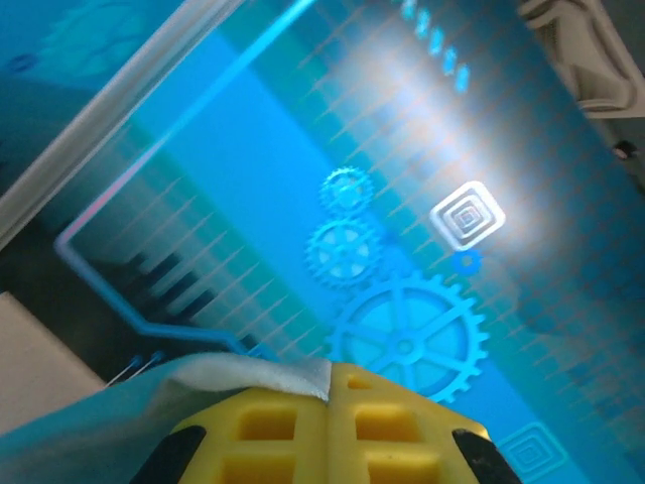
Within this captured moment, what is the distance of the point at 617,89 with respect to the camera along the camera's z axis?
2.183 metres

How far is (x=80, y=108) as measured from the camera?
1.810 ft

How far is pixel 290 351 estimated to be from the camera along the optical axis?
70.4 centimetres

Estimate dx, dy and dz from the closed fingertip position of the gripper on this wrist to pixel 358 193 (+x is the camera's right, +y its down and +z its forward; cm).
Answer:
(5.6, -11.1, 53.0)

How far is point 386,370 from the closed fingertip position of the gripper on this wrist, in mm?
655

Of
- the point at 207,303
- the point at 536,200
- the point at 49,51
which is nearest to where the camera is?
the point at 49,51

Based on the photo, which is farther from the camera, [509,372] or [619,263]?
[509,372]

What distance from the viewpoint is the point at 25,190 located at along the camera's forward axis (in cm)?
61.1

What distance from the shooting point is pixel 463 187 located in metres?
0.613

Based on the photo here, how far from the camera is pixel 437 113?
1.918 ft

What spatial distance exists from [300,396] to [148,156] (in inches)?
24.82

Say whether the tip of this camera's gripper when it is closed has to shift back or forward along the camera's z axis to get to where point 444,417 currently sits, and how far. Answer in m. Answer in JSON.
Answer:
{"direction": "back", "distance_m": 0.027}

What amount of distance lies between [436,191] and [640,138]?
2.762m

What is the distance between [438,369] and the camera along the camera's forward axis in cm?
70.0

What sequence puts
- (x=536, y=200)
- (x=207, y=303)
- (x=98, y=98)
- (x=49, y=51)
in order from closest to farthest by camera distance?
(x=49, y=51)
(x=98, y=98)
(x=536, y=200)
(x=207, y=303)

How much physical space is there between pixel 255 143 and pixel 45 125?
0.931 ft

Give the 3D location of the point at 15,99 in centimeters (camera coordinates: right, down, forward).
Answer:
(-34.8, -16.1, 44.0)

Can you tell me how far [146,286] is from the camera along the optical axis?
681 millimetres

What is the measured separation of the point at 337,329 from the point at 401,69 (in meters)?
0.432

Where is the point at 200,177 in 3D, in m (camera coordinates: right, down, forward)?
(-0.196, -0.101, 0.626)

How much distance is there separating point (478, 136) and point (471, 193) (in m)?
0.086

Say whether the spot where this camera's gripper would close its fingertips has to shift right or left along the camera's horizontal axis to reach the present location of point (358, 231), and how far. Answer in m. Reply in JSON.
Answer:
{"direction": "right", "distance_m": 0.057}

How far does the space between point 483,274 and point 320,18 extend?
0.469 m

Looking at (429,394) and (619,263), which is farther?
(429,394)

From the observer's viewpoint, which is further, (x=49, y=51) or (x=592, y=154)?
(x=592, y=154)

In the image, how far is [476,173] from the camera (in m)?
0.606

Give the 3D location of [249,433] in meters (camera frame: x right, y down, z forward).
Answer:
(-0.013, 0.035, 0.071)
